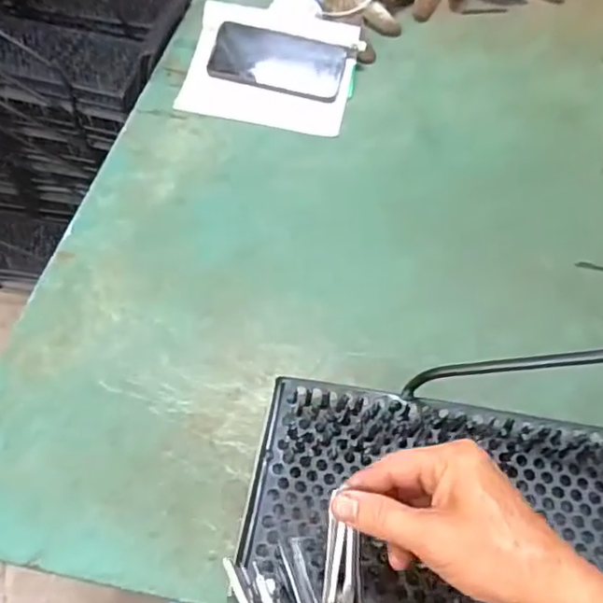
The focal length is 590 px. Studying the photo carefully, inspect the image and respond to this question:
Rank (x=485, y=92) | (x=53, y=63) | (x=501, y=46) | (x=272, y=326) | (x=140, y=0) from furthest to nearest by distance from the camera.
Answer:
1. (x=140, y=0)
2. (x=53, y=63)
3. (x=501, y=46)
4. (x=485, y=92)
5. (x=272, y=326)

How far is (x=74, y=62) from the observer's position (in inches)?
40.00

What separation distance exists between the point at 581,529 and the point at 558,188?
1.263 feet

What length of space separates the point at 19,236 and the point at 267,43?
2.521 feet

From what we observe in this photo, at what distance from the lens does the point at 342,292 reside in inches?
22.06

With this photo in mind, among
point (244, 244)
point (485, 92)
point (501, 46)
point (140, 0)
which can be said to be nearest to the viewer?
point (244, 244)

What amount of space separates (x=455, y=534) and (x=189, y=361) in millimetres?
295

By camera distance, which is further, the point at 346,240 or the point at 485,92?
the point at 485,92

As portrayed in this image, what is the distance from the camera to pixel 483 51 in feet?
2.598

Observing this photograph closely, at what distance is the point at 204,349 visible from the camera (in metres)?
0.525

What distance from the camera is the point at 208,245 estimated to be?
59.8 centimetres

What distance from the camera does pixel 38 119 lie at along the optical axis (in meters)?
1.115

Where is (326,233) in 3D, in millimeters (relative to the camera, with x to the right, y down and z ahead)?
(25, -70, 603)

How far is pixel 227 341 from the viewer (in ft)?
1.742

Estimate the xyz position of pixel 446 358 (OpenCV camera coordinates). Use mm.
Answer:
(131, 52, 530)

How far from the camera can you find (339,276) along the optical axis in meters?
0.571

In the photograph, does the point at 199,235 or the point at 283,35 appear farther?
the point at 283,35

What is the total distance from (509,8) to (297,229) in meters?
0.526

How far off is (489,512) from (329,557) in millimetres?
101

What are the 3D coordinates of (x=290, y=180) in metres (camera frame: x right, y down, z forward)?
(-0.012, -0.131, 0.638)

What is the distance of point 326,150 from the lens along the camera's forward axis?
26.08 inches

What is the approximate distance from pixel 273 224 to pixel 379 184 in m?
0.121

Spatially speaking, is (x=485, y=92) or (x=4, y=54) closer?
(x=485, y=92)
